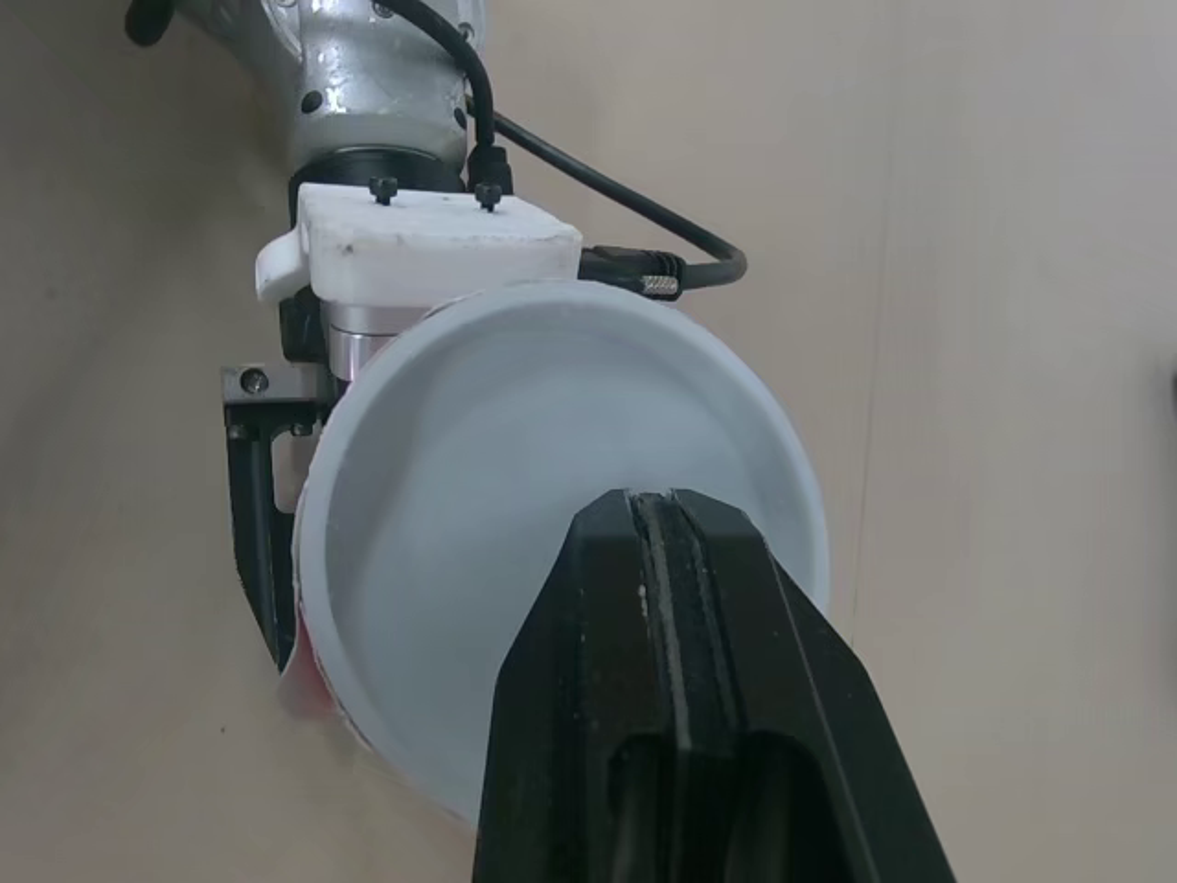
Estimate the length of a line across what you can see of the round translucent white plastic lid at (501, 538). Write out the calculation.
True size ~ 7.0 cm
Edges: (317, 652), (759, 380)
Apparent size = sqrt((759 - 317)**2 + (652 - 380)**2) = 519 px
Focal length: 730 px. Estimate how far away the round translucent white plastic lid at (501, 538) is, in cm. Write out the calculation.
Distance = focal length * true size / apparent size = 730 * 7.0 / 519 = 9.8 cm
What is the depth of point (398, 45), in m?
0.182
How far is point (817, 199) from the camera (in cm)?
32.1
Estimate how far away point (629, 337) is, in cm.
10.4
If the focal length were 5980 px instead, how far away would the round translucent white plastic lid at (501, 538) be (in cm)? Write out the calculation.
Distance = focal length * true size / apparent size = 5980 * 7.0 / 519 = 80.7 cm
